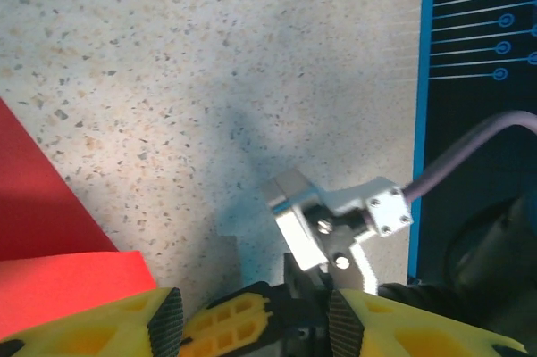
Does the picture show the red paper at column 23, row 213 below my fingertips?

No.

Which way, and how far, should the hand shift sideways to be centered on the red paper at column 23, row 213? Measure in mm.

About 86 millimeters to the left, I think.

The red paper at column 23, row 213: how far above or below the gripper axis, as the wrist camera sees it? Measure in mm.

3 millimeters up in the wrist view.

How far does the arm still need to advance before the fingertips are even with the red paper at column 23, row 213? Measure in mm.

About 39 millimeters along the axis.

